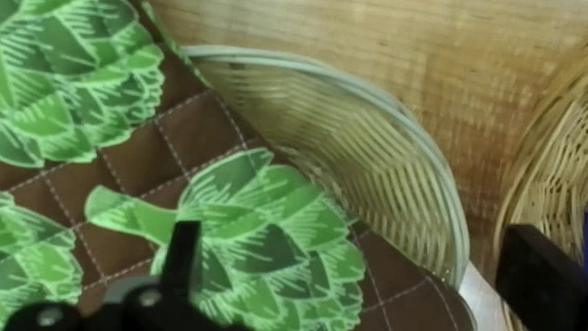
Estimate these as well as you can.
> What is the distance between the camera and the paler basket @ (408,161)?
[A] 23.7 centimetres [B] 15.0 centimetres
[A]
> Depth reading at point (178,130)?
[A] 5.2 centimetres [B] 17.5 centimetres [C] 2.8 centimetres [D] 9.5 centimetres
[B]
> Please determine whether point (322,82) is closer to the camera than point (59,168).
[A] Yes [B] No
[B]
